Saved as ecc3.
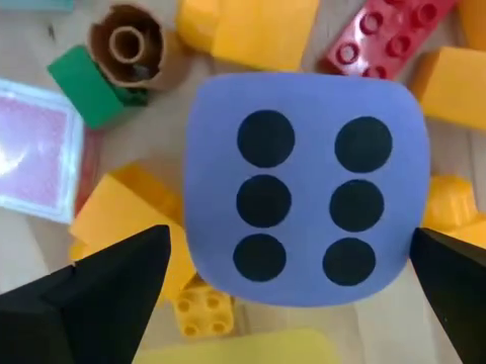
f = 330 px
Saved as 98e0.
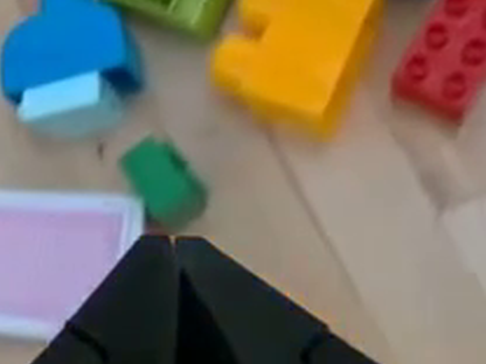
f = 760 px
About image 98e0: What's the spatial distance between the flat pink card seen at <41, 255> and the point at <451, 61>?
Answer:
7.6 in.
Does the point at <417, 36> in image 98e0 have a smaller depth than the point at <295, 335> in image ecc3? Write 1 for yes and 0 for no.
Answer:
0
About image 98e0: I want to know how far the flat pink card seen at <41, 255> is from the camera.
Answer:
13.3 in.
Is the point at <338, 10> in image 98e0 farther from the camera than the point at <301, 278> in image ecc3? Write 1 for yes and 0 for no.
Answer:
1
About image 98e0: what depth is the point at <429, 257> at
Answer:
12.8 in.
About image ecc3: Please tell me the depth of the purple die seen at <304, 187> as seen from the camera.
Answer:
3.9 in.
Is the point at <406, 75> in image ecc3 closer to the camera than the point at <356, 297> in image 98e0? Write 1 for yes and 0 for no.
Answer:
1
